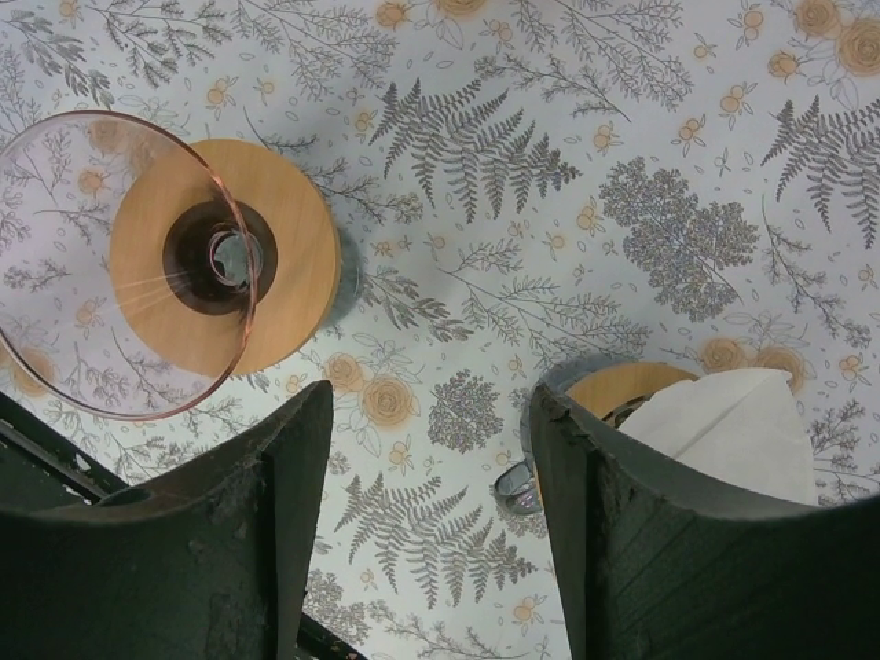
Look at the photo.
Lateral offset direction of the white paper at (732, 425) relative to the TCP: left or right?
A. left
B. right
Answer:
B
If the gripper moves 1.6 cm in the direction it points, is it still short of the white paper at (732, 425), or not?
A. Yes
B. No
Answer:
A
